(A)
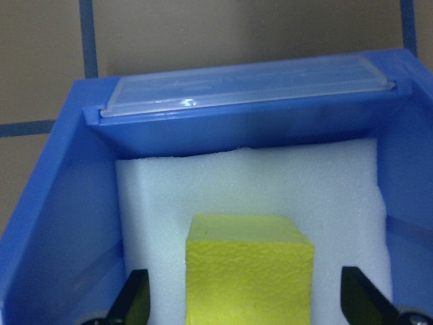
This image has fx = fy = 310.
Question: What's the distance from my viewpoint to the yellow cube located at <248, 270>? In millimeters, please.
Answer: About 144 mm.

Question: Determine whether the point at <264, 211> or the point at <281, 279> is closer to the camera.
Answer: The point at <281, 279>, by the look of it.

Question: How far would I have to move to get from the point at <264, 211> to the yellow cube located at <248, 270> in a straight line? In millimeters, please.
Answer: It comes to 68 mm.

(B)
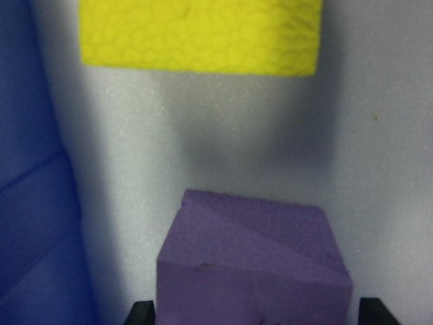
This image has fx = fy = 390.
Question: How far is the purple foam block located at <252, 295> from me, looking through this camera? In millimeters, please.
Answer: The camera is 118 mm from the purple foam block located at <252, 295>.

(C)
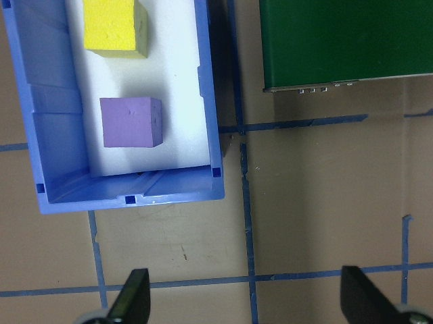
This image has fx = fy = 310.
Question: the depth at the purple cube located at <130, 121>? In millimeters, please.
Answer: Around 365 mm.

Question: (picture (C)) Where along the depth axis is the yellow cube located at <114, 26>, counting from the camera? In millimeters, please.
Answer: Maybe 349 mm.

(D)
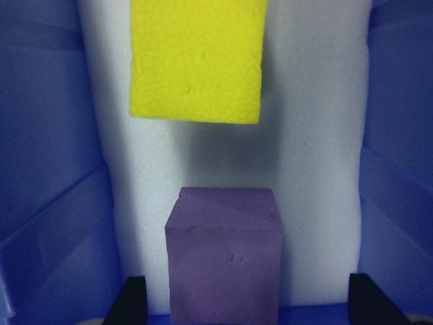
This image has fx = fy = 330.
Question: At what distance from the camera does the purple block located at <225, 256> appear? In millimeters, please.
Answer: Roughly 170 mm from the viewpoint.

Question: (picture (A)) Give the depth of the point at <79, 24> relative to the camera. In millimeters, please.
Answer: About 236 mm from the camera.

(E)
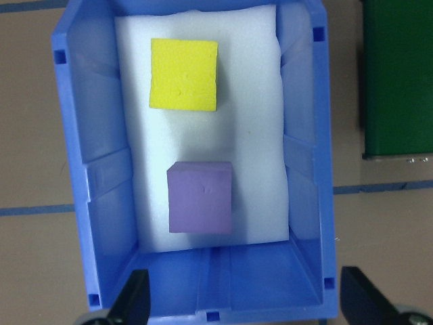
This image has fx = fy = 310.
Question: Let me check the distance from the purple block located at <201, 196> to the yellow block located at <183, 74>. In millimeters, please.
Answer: Roughly 110 mm in a straight line.

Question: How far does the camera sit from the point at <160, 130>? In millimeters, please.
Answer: The depth is 343 mm.

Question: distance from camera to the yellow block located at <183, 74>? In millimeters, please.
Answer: I'd estimate 273 mm.

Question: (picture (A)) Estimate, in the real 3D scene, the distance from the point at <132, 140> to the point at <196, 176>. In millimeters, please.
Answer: I get 47 mm.

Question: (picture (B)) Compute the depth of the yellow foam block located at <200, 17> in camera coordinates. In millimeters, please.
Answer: Close to 97 mm.

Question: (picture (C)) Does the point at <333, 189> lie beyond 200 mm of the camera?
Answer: yes

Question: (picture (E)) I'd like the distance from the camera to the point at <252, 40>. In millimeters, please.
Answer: Around 328 mm.

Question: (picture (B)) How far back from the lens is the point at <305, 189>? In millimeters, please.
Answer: Close to 173 mm.

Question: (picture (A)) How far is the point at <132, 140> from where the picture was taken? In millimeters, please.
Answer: About 188 mm from the camera.

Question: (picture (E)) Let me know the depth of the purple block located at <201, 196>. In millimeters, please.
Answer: I'd estimate 286 mm.

